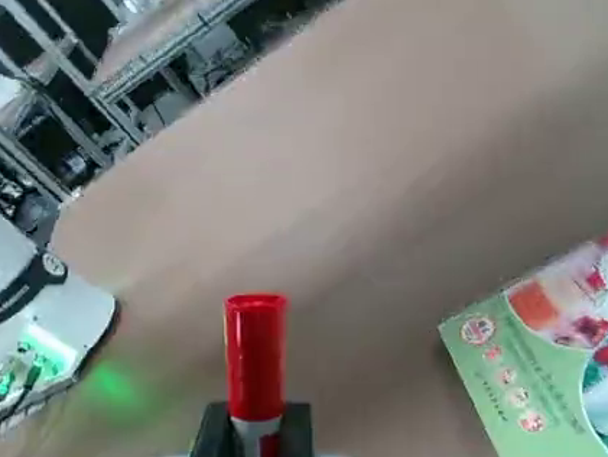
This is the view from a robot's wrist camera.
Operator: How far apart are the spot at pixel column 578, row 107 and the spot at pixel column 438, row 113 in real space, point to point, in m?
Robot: around 0.196m
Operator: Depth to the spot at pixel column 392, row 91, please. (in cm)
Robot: around 89.7cm
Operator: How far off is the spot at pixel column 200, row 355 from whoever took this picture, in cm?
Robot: around 65.4cm
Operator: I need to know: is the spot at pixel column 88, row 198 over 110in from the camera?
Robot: no
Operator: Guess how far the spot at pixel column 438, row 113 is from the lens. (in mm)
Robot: around 771mm
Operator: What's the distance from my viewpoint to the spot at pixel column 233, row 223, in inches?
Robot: around 34.0in
